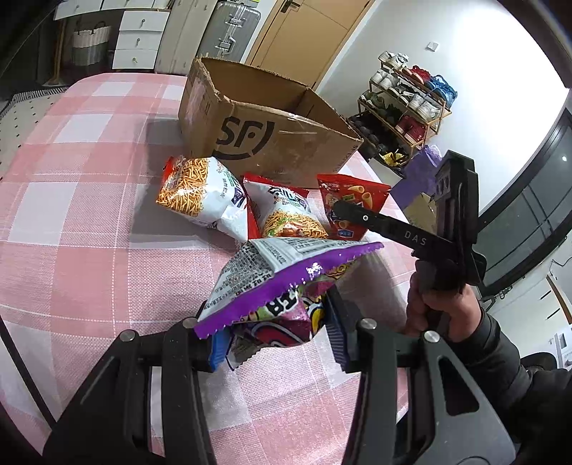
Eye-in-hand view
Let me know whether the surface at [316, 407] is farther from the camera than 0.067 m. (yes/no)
yes
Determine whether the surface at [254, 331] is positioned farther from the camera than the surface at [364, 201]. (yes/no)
no
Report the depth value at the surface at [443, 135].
Estimated at 1.382 m.
